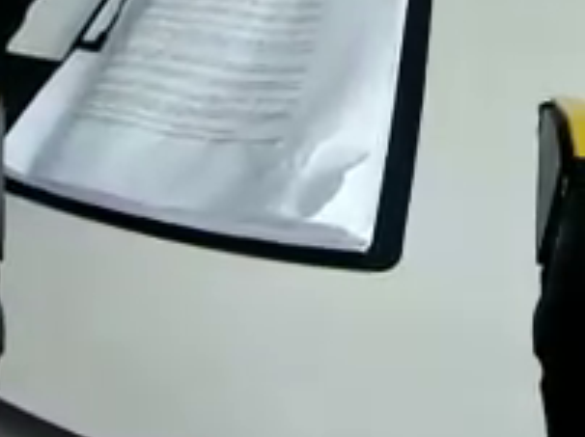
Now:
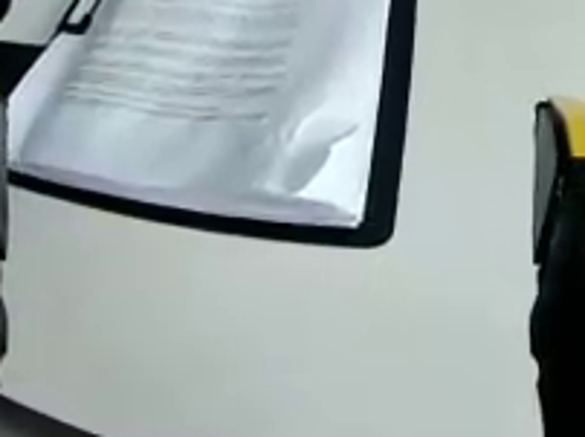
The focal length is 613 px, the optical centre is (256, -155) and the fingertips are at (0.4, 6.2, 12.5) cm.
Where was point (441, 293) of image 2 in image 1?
[448, 315]
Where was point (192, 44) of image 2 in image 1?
[207, 67]
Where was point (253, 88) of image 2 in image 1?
[268, 112]
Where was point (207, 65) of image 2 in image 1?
[222, 87]
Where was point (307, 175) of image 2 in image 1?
[321, 200]
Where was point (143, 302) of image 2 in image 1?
[155, 318]
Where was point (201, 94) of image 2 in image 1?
[216, 116]
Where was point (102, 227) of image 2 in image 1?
[115, 243]
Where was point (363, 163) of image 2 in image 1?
[374, 188]
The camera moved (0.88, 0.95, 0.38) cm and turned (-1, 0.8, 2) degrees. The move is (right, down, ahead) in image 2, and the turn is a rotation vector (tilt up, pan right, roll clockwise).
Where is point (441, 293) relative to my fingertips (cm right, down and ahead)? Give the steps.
In image 1: (448, 315)
Lens distortion: too large to triangulate
Depth by eye ≈ 19.3 cm
Right of the camera ≈ 7.6 cm
Down from the camera ≈ 18.4 cm
From the fingertips = (right, down, depth) − fingertips = (7.6, 18.4, 19.3) − (0.4, 6.2, 12.5) = (7.2, 12.2, 6.8) cm
Between the fingers? no
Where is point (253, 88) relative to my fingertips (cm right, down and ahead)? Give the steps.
In image 1: (268, 112)
Lens distortion: too large to triangulate
Depth by eye ≈ 30.7 cm
Right of the camera ≈ -0.2 cm
Down from the camera ≈ 12.9 cm
From the fingertips = (right, down, depth) − fingertips = (-0.2, 12.9, 30.7) − (0.4, 6.2, 12.5) = (-0.6, 6.7, 18.2) cm
Between the fingers? no
